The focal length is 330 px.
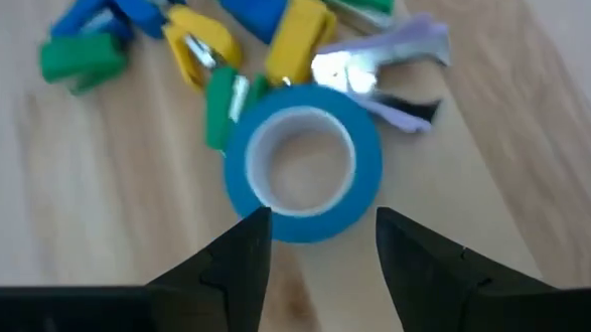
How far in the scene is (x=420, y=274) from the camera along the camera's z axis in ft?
0.252

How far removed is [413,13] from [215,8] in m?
0.100

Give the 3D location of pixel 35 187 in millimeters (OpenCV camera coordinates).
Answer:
(-140, 12, 174)

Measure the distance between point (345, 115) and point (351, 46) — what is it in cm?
3.5

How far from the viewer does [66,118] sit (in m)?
0.178

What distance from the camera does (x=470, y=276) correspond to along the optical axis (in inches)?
2.46

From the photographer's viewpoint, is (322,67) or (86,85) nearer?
(322,67)

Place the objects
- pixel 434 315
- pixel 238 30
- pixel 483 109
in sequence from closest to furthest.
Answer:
1. pixel 434 315
2. pixel 483 109
3. pixel 238 30

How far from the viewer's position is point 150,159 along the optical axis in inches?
6.42

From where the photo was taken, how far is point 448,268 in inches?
2.59

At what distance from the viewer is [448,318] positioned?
0.066m

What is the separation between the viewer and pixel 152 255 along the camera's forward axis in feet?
0.506

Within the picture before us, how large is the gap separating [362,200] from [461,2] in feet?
0.344

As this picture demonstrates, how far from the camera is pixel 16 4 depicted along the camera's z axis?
0.656 ft

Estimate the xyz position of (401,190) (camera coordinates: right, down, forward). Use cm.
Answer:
(4.5, 1.0, 13.7)

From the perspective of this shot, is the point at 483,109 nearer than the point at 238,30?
Yes

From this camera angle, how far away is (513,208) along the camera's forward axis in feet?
0.420

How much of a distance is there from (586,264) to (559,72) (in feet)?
0.250

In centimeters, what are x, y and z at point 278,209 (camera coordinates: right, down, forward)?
(-0.6, 1.6, 12.1)

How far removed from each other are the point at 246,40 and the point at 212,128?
0.174 ft

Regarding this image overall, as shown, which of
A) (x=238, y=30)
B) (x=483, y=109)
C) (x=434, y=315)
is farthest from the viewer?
(x=238, y=30)

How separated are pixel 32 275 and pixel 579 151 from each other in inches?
10.07

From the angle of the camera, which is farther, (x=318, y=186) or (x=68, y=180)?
(x=68, y=180)
